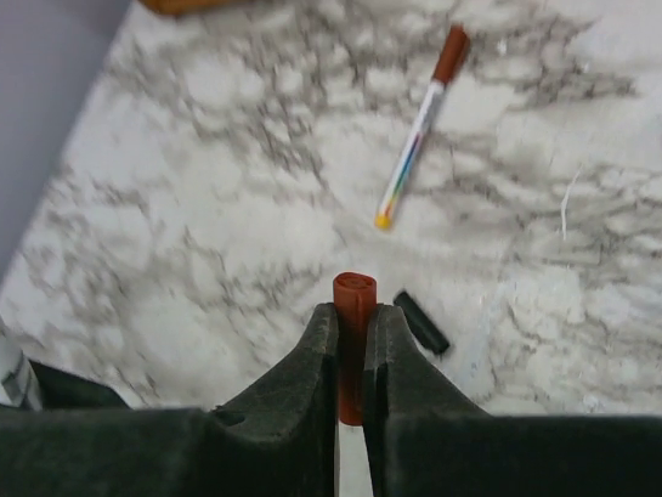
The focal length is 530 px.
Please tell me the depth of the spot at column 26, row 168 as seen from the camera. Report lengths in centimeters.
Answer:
The spot at column 26, row 168 sits about 61.6 centimeters away.
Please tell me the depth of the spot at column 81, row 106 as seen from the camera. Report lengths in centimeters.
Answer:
The spot at column 81, row 106 sits about 64.2 centimeters away.
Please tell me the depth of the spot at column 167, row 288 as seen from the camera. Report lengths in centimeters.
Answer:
The spot at column 167, row 288 sits about 43.7 centimeters away.
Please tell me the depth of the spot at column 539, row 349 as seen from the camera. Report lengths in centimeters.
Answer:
The spot at column 539, row 349 sits about 25.8 centimeters away.
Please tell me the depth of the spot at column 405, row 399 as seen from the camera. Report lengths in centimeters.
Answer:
The spot at column 405, row 399 sits about 8.1 centimeters away.
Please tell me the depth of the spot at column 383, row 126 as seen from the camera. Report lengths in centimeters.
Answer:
The spot at column 383, row 126 sits about 35.7 centimeters away.
